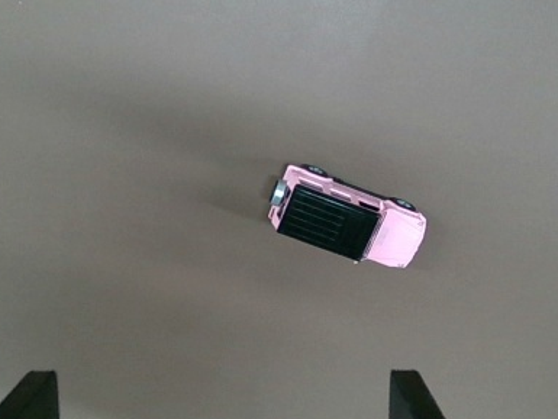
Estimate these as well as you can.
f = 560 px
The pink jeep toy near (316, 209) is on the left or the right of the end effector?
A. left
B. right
B.
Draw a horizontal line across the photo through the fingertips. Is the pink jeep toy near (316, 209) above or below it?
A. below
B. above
B.
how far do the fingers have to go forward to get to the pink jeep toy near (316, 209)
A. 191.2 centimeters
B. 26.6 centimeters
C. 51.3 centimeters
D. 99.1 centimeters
B.
